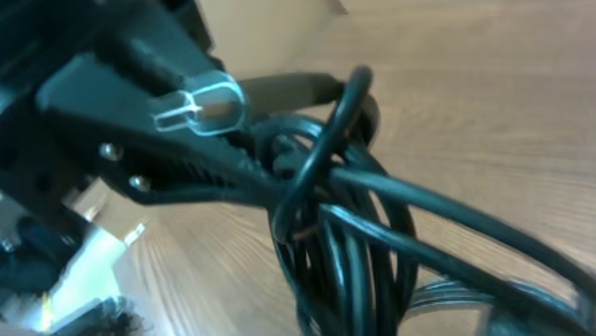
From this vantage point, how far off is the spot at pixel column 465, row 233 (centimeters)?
About 46.5 centimeters.

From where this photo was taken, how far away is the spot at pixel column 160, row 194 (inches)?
About 6.4 inches.

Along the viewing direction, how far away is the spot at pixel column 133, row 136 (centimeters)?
About 12.9 centimeters.

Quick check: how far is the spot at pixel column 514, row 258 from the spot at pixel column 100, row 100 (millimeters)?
About 403 millimeters.

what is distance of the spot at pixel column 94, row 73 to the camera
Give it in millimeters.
About 132 millimeters.

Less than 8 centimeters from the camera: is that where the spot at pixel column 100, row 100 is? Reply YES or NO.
NO.

